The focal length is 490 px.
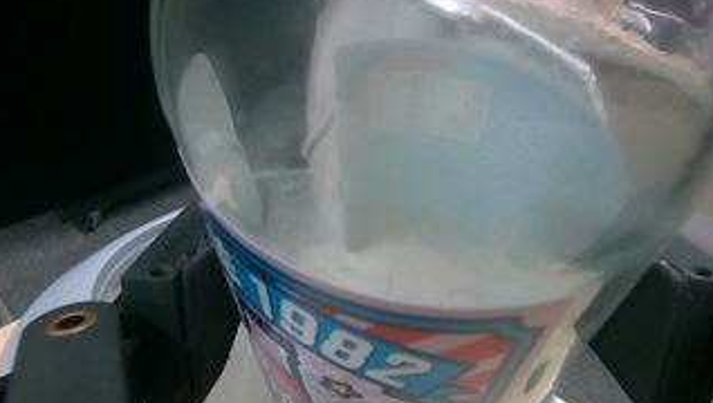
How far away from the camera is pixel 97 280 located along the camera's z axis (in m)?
0.204

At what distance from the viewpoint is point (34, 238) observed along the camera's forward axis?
4.529 ft

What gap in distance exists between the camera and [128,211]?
1524 mm

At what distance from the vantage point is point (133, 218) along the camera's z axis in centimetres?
150.4
